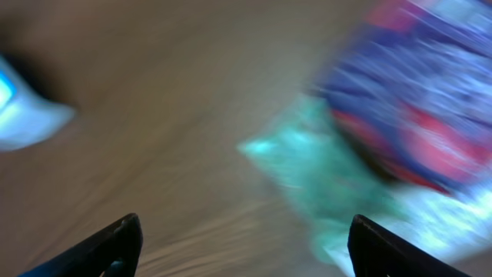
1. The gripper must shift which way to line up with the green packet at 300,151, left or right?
I'd say right.
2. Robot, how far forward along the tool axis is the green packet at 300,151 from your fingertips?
About 15.1 centimetres along the axis.
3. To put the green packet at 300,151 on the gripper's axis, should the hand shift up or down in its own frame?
Go down.
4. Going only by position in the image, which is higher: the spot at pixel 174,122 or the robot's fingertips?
In the image, the spot at pixel 174,122 appears higher than the robot's fingertips.
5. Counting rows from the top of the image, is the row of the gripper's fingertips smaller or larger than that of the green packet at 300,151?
The row number is larger for the gripper's fingertips.
